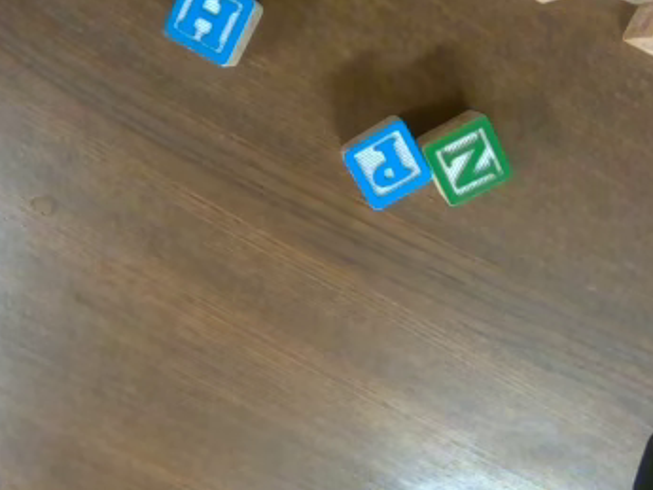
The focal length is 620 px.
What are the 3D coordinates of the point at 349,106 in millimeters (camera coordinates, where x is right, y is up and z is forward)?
(10, 65, 294)

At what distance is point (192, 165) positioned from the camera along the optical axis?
0.997 feet

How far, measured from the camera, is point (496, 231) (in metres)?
0.310

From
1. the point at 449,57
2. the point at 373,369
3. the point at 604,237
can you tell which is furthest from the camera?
the point at 373,369

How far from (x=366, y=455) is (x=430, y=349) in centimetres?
7.5

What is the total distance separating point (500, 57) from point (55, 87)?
21.1 cm

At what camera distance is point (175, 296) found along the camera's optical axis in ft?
1.061

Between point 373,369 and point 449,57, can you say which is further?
point 373,369

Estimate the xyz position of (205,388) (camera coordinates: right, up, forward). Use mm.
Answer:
(-68, -80, 338)

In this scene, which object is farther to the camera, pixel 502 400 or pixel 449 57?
pixel 502 400

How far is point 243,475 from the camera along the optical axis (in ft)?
1.162

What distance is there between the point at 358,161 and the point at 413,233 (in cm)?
5.8

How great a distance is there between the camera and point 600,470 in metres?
0.346

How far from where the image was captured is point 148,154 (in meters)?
0.302

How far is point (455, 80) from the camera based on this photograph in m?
0.290

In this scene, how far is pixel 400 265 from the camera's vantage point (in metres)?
0.316

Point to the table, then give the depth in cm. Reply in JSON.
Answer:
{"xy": [67, 341], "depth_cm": 33.3}

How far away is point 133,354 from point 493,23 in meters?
0.247
